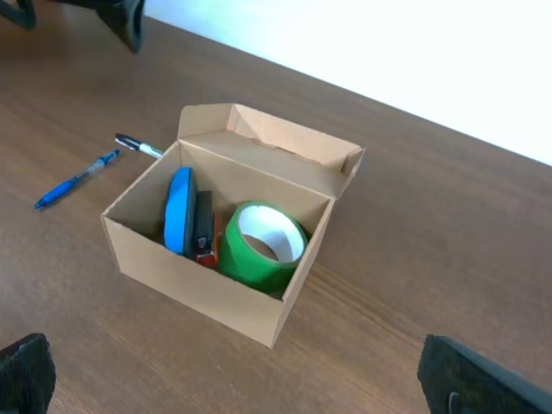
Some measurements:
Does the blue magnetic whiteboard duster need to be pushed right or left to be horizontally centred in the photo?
Right.
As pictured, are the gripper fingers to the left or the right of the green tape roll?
Left.
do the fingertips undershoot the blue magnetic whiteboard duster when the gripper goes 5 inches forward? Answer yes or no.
Yes.
